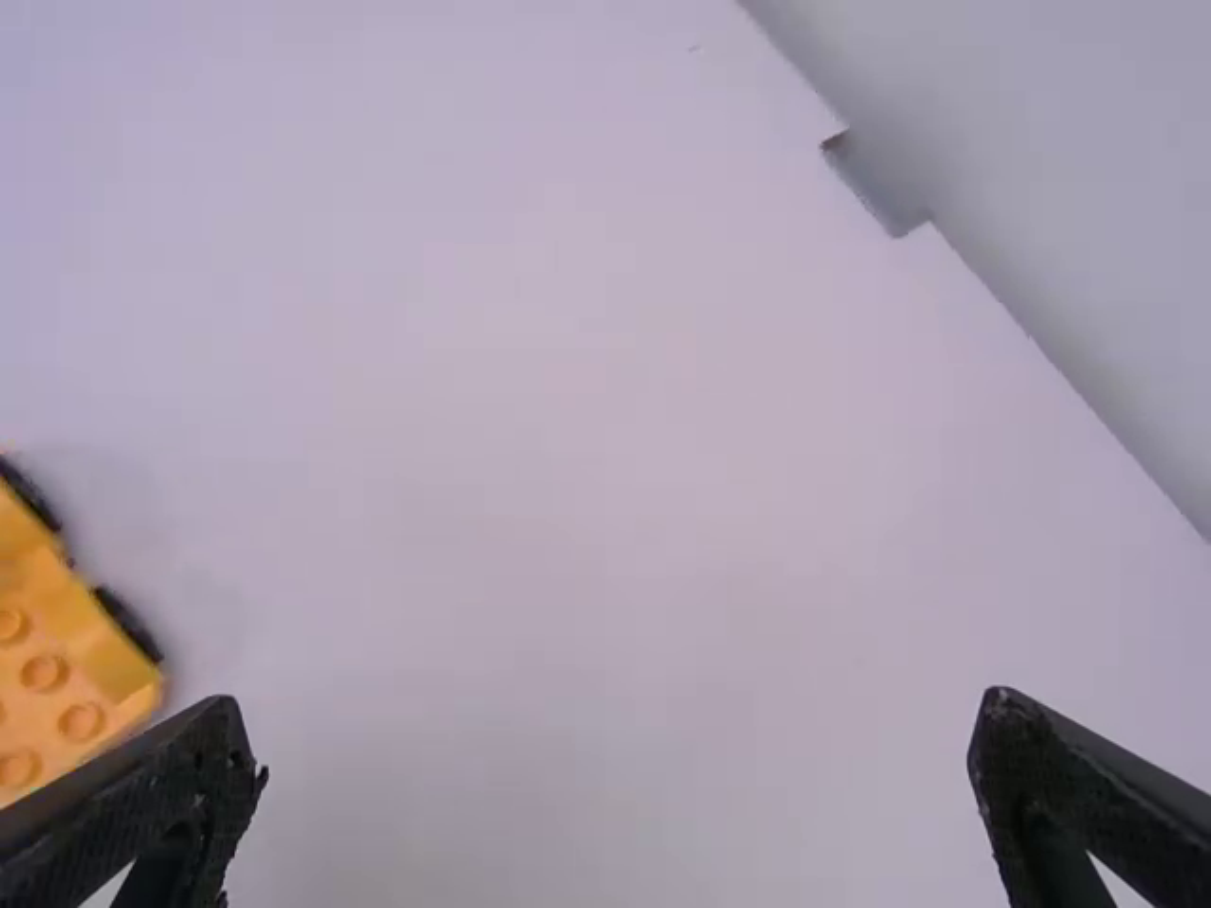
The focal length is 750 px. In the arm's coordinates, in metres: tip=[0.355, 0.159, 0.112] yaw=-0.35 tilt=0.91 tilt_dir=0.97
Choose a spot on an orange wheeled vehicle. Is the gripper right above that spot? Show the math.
Orange wheeled vehicle: at (67, 653)
Going straight down, the gripper lands at: (464, 766)
Gap right in the picture ≈ -0.103 m
Gap up in the picture ≈ 0.024 m
Picture right, in the arm's axes = (cos(yaw), sin(yaw)) = (cos(-0.35), sin(-0.35)) = (0.939, -0.343)
Picture up, in the arm's axes = (-sin(yaw), cos(yaw)) = (0.343, 0.939)
Move = gap right × picture right + gap up × picture up = -0.103 × (0.939, -0.343) + 0.024 × (0.343, 0.939) = (-0.088, 0.058) m
New position = tip + move = (0.355, 0.159) + (-0.088, 0.058) = (0.267, 0.217) m
Distance to move = √((-0.088)² + 0.058²) = 0.105 m
Lined up (within 0.02 m)? 0.105 ≥ 0.02, so no
